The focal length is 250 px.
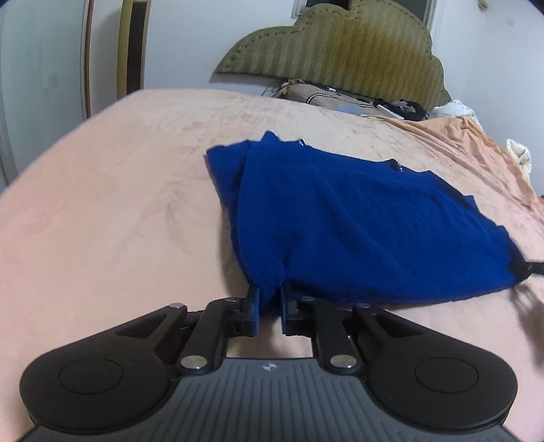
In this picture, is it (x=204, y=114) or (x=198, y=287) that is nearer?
(x=198, y=287)

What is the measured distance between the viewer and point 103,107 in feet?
3.65

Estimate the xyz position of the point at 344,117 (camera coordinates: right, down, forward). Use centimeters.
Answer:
(21.1, -30.5, 65.2)

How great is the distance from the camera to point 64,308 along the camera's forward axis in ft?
0.40

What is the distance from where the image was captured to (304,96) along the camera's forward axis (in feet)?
3.69

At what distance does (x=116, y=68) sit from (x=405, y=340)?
1.31 m

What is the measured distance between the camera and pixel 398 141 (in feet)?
1.98

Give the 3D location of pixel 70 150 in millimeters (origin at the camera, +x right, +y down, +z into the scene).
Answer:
(-288, -110, 274)

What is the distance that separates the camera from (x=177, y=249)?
18.7 centimetres

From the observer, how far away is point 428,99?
1644 mm

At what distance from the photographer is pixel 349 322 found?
8.8 centimetres

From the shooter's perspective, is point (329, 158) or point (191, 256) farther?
point (329, 158)

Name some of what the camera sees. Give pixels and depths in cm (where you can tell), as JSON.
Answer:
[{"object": "blue garment", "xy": [357, 218]}, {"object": "pillow", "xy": [316, 95], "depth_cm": 108.1}, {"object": "pink bedspread", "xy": [102, 204], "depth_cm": 20.6}, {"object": "olive headboard", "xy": [340, 44], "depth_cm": 123.4}]

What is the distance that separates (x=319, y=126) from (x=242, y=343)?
1.643ft

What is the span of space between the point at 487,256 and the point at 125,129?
1.870 feet

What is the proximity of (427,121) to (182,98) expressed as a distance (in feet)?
2.93

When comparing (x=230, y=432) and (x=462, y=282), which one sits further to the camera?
(x=462, y=282)

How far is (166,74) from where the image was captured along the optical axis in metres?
1.14
